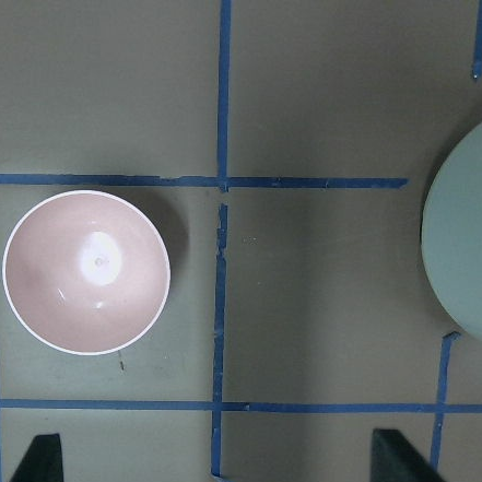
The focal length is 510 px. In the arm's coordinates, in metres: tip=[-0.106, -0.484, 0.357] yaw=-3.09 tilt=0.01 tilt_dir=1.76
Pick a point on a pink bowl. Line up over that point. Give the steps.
Pink bowl: pixel (86, 267)
Where the gripper would land: (187, 277)
Error right in the image ≈ -0.101 m
Error up in the image ≈ 0.013 m
Image right, in the arm's axes = (cos(yaw), sin(yaw)) = (cos(-3.09), sin(-3.09)) = (-0.999, -0.052)
Image up, in the arm's axes = (-sin(yaw), cos(yaw)) = (0.052, -0.999)
Move = error right × image right + error up × image up = -0.101 × (-0.999, -0.052) + 0.013 × (0.052, -0.999) = (0.102, -0.008) m
Goal = tip + move = (-0.106, -0.484) + (0.102, -0.008) = (-0.004, -0.492) m
Length of the move = √(0.102² + (-0.008)²) = 0.102 m
Lined up before the move (within 0.02 m)? 0.102 ≥ 0.02, so no
